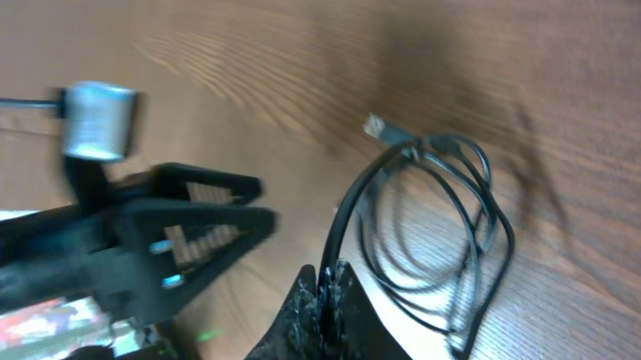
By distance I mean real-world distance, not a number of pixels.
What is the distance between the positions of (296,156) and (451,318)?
237mm

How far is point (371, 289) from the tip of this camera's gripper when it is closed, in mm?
243

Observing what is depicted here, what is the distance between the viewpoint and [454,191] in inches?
10.96

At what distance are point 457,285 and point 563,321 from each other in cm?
7.2

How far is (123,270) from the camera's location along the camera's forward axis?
0.16 metres

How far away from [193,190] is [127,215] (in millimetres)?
94

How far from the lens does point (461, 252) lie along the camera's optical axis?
27.0cm

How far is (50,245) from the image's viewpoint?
0.18 meters

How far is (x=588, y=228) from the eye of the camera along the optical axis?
0.22 m

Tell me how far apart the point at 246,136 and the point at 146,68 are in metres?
0.41

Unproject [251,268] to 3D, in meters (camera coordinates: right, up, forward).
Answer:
(-0.088, -0.121, 0.434)

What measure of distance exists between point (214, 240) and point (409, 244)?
0.607 ft

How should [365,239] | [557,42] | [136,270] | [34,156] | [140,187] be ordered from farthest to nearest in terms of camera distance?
[34,156] > [365,239] > [557,42] > [140,187] > [136,270]

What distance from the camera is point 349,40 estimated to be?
0.36 metres

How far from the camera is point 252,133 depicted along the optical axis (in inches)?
17.94

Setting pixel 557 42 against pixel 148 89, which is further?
pixel 148 89

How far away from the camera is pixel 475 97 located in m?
0.27

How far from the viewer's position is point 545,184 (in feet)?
0.78

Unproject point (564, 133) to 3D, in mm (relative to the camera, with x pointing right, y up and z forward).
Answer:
(179, 33, 233)

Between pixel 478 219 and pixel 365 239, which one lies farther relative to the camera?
pixel 365 239

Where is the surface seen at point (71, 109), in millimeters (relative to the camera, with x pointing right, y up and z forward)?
(-129, 36, 169)

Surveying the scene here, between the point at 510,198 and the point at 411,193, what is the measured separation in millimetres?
81

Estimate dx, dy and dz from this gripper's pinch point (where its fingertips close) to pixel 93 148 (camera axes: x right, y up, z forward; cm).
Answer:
(-12.1, 5.1, 7.9)

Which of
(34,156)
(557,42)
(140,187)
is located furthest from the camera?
(34,156)

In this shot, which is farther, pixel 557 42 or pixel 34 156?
pixel 34 156

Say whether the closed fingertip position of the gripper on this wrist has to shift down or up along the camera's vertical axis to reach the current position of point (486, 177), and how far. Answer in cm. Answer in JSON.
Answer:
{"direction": "up", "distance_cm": 3.6}

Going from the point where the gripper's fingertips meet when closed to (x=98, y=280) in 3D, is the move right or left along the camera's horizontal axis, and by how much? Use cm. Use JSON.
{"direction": "left", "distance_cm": 11.2}
